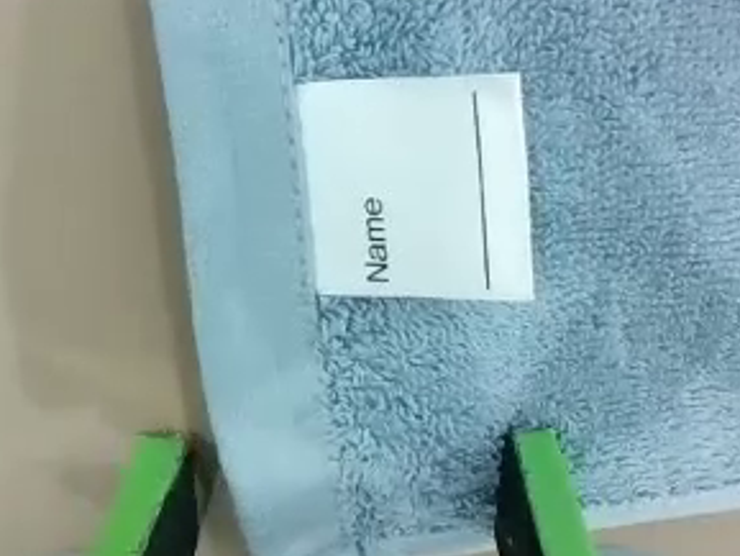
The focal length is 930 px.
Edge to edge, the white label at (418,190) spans 3 centimeters.
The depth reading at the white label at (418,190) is 13 centimeters.
